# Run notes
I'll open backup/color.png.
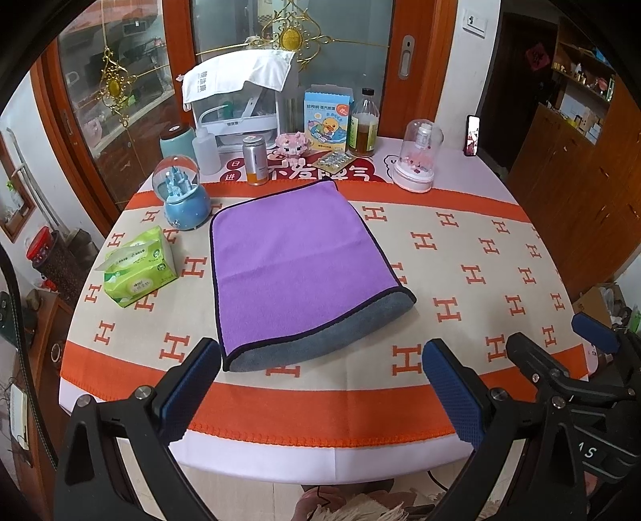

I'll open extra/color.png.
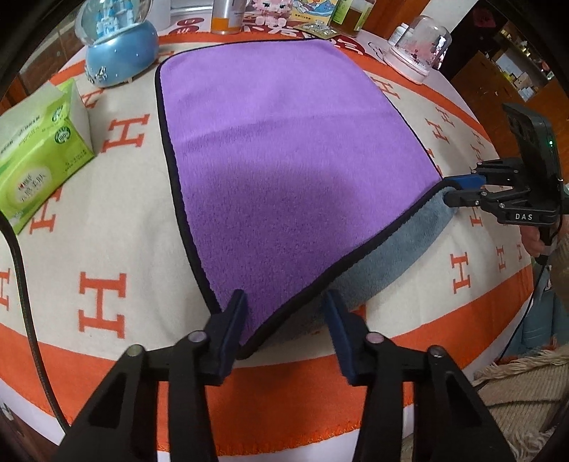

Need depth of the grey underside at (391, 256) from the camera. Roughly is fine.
about 16 cm
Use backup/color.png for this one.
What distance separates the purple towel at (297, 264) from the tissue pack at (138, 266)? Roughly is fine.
about 27 cm
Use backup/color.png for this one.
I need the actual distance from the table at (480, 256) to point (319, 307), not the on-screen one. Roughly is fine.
about 36 cm
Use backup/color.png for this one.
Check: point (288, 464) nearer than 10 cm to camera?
no
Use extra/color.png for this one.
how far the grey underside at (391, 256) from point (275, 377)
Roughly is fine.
about 12 cm
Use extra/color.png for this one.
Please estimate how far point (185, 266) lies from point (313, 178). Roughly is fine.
about 11 cm
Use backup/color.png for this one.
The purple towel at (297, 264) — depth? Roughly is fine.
about 41 cm
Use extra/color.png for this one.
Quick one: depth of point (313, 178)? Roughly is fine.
about 17 cm
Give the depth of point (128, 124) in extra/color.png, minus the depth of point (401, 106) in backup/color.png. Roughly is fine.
-51 cm
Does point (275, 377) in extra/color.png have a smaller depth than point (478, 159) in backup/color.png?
yes
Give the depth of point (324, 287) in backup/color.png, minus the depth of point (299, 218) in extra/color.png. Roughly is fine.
23 cm
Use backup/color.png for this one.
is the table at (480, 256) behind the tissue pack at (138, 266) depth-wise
yes
